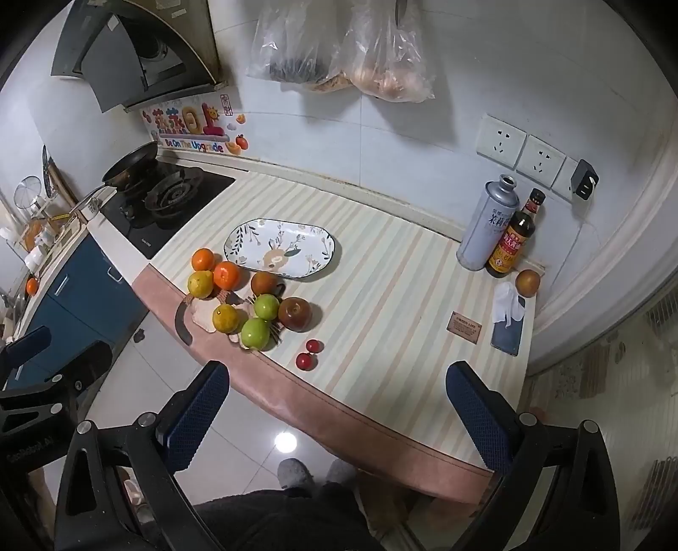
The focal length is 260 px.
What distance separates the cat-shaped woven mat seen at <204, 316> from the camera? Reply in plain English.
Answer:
Depth: 539 mm.
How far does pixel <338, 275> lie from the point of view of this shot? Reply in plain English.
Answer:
Maybe 586 mm.
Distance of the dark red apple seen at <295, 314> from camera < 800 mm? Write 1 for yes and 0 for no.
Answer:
1
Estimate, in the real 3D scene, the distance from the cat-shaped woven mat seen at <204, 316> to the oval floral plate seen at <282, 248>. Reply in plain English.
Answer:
It's about 248 mm.
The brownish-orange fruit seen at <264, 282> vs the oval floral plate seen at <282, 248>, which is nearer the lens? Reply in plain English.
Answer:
It's the brownish-orange fruit.
